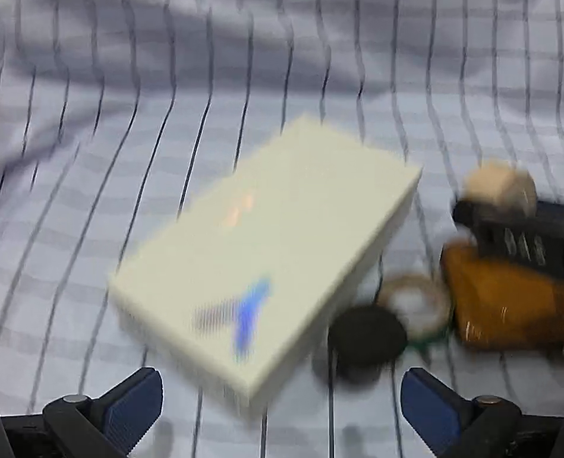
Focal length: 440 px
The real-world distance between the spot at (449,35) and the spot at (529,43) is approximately 8.5 cm.
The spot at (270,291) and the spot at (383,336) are 5.7 cm apart.
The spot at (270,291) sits 19.4 cm from the camera.
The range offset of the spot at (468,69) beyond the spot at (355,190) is 15.1 cm.
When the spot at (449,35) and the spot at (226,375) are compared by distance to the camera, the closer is the spot at (226,375).
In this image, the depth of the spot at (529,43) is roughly 36.4 cm.
